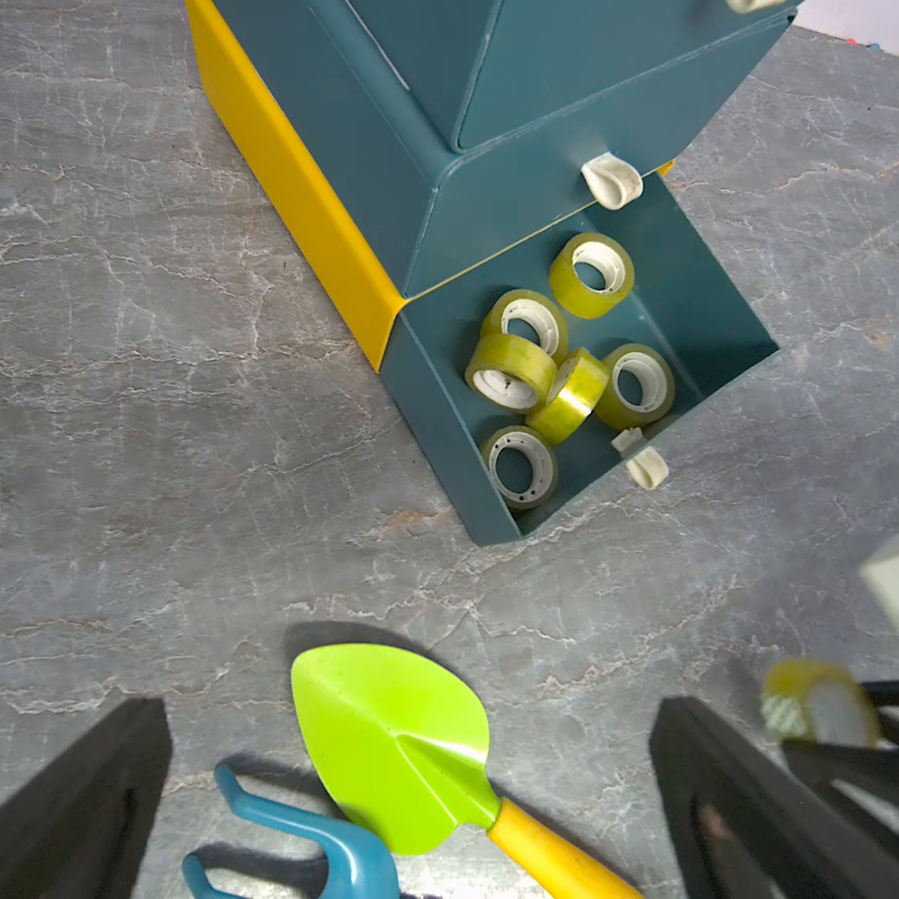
To center the toy shovel near x=375, y=775 on the tool axis, the gripper moves 1 cm to the left and 15 cm down.
To line the gripper up with the bottom drawer near x=718, y=314, it needs to move 18 cm to the right.
Relative to where the gripper currently aims, the blue toy rake near x=361, y=864 lies 2 cm to the left and 15 cm down.
On the wrist cam picture, the bottom drawer near x=718, y=314 is away from where the fingers aim, vertically, by 1 cm up.
